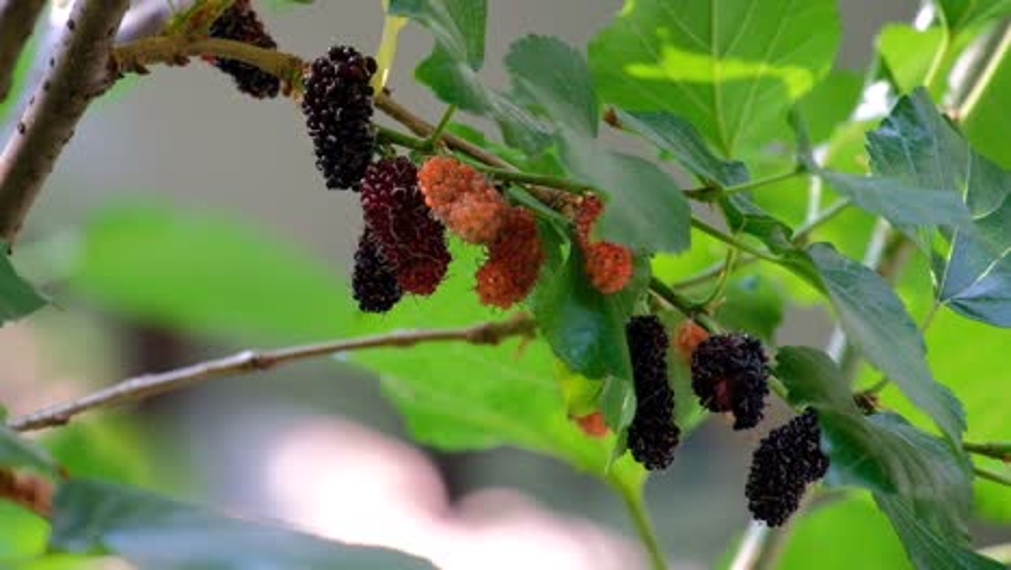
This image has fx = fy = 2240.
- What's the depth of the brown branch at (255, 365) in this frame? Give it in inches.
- 19.0 inches
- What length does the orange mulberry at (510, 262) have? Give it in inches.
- 0.6 inches
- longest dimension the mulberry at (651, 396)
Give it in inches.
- 1.0 inches
